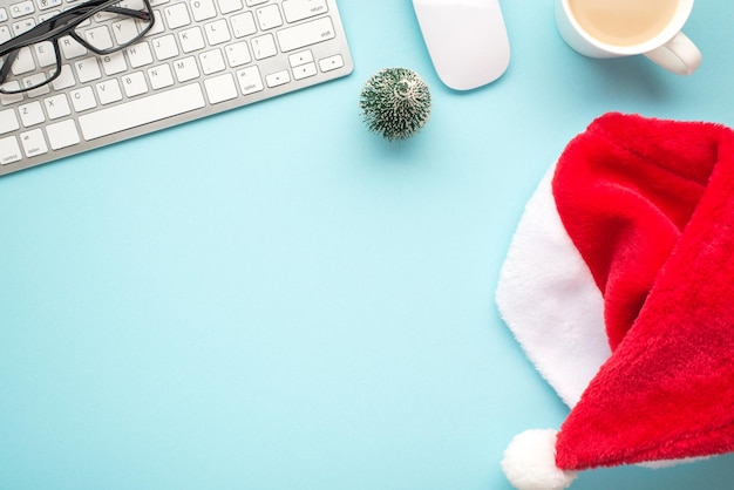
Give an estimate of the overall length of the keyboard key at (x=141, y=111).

around 9cm

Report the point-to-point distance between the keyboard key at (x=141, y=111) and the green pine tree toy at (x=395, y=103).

around 19cm

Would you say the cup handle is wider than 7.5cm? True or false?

false

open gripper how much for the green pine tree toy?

around 5cm

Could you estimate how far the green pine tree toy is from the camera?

around 68cm

